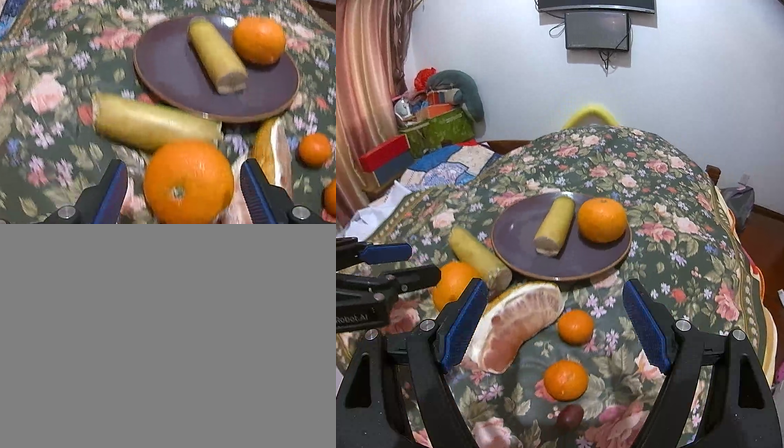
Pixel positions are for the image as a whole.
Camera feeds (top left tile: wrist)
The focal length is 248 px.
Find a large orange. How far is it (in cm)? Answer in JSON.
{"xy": [188, 190], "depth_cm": 14.5}
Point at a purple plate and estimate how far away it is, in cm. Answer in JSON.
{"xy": [168, 67], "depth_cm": 27.0}
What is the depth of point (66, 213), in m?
0.071
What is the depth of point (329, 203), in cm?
17.7
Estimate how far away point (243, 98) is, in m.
0.254
